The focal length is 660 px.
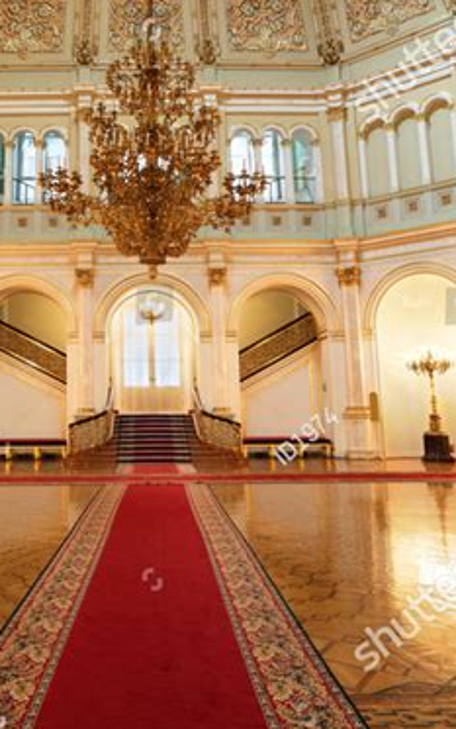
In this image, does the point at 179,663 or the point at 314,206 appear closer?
the point at 179,663

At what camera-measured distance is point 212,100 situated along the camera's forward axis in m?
15.9

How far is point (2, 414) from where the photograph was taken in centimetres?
1602

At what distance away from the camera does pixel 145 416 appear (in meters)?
16.1

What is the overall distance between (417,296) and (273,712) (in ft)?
46.9

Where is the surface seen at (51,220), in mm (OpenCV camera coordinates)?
(-4274, -3495, 15275)

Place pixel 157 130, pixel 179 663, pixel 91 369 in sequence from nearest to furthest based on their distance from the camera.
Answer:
pixel 179 663, pixel 157 130, pixel 91 369

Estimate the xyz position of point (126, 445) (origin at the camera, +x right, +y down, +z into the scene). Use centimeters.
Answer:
(-228, 175, 1430)

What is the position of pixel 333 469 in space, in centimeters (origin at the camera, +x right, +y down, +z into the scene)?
(195, 197, 1303)

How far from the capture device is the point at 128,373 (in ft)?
60.2

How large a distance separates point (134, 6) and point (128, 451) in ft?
36.8

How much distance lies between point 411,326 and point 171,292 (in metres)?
5.73

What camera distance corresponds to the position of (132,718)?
2491 mm

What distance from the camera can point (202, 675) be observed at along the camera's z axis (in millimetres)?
2947

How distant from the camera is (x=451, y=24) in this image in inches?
573

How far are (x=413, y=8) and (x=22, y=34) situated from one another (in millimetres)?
9419

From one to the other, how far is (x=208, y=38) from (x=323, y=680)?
53.2ft

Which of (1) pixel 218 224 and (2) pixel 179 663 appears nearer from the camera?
(2) pixel 179 663

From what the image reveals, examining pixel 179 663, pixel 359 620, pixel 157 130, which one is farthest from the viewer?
pixel 157 130

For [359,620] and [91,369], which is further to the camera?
[91,369]

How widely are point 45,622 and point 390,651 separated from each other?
1.77 m

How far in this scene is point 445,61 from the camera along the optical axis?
580 inches

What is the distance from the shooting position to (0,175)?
50.5ft
